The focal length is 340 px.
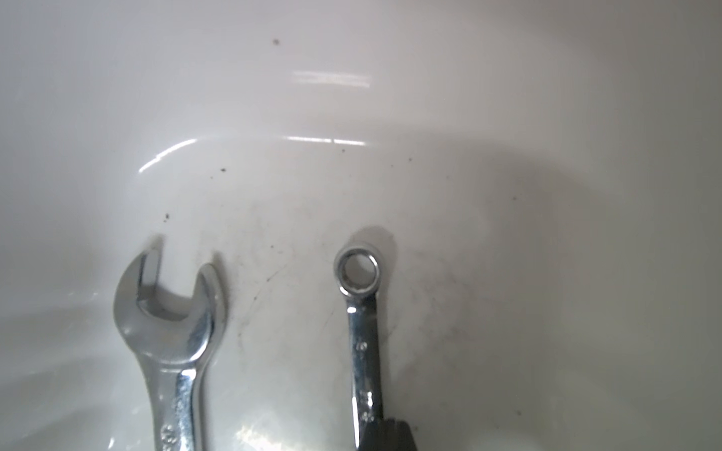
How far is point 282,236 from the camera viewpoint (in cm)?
10.0

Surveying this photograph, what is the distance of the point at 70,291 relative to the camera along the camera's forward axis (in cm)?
10.9

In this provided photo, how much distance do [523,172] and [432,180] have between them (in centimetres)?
2.4

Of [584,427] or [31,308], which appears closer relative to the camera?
[584,427]

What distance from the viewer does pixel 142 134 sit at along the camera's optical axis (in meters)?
0.103

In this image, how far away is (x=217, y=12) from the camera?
0.097 meters

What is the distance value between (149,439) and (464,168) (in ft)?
0.410

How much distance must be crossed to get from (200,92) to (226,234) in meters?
0.037

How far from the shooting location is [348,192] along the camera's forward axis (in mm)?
96

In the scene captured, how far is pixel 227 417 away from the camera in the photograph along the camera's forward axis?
0.105 meters

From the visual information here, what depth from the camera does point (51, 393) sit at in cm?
11.1

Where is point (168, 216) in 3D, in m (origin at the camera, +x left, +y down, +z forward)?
(0.057, -0.002, 0.104)

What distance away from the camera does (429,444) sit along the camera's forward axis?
0.314ft

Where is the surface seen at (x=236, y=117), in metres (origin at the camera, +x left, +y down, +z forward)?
(0.034, -0.028, 0.099)

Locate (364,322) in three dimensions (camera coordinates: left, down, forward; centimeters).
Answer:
(-0.1, 2.6, 9.6)

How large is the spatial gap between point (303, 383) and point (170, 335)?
0.043 metres

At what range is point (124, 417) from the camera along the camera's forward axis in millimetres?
109

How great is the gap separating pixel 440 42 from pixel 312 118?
0.127 ft
